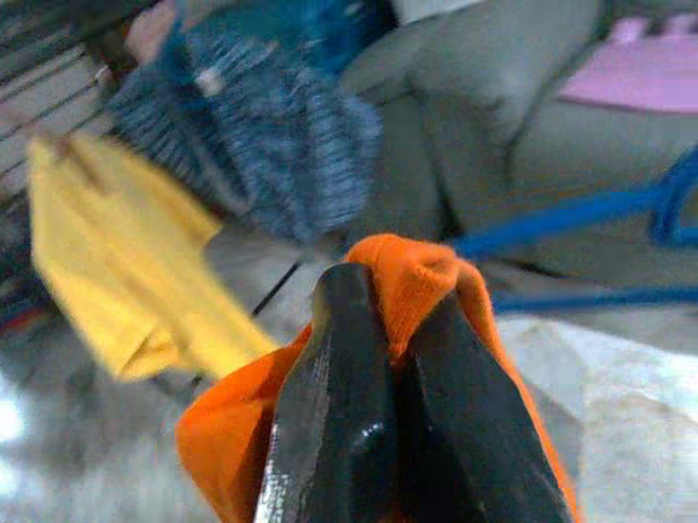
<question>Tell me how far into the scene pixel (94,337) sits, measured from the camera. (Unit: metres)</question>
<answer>I'd estimate 0.471 metres.</answer>
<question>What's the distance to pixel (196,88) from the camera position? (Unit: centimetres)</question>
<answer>65.8 centimetres or so.</answer>
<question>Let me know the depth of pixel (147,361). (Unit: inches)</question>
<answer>Approximately 20.6 inches.</answer>
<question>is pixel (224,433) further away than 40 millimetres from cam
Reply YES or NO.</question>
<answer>YES</answer>
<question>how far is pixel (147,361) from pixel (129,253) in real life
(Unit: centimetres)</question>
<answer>It's about 13.4 centimetres.</answer>
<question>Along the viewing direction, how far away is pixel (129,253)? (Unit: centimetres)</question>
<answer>Roughly 54.1 centimetres.</answer>
